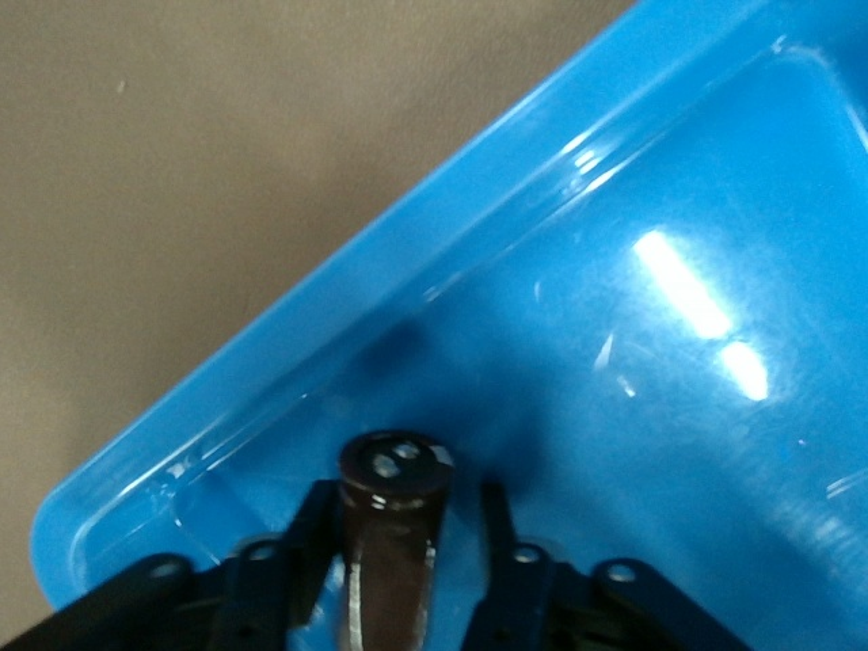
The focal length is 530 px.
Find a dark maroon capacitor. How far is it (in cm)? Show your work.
Pixel: (396, 474)
Opposite edges: (345, 541), (436, 541)
Size in pixels = 436 − 345 = 91 px
Actual size ≈ 2.2 cm
Distance = focal length × actual size / size in pixels = 530 × 2.2 / 91 = 12.8 cm
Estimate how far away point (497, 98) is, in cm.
12.1
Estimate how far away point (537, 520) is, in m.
0.155
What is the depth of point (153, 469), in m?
0.127
